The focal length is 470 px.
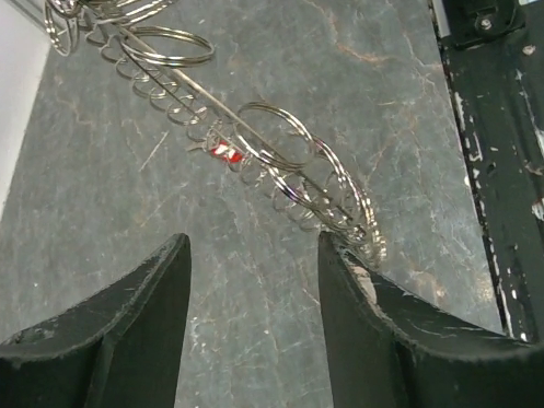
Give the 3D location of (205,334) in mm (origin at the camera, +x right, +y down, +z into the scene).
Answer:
(-71, 138, 506)

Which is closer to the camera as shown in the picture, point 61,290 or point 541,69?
point 541,69

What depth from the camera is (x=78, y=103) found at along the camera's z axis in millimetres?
796

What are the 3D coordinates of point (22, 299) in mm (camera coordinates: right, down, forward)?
(-353, 134, 660)

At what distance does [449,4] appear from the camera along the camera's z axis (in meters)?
0.520

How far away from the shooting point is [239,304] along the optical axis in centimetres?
50.2

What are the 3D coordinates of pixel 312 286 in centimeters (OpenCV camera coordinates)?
(4.0, 8.1, 47.4)

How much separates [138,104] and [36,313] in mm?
333

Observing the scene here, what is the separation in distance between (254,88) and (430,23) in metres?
0.228

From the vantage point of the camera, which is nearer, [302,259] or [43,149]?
[302,259]

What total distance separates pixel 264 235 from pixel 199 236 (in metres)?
0.087

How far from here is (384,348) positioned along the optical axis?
6.8 cm

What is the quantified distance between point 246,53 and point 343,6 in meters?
0.144

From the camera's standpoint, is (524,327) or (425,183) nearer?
(524,327)

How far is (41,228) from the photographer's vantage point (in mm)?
703

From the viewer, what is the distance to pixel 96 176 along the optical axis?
0.694 m

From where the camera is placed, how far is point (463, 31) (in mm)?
502

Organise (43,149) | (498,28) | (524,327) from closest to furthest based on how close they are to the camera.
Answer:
(524,327)
(498,28)
(43,149)

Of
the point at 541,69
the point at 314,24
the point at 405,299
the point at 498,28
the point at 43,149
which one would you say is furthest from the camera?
the point at 43,149

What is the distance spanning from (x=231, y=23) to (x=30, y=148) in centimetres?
41.7

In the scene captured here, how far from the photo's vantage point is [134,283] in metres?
0.102

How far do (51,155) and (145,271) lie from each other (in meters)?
0.746

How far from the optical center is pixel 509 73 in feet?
1.533
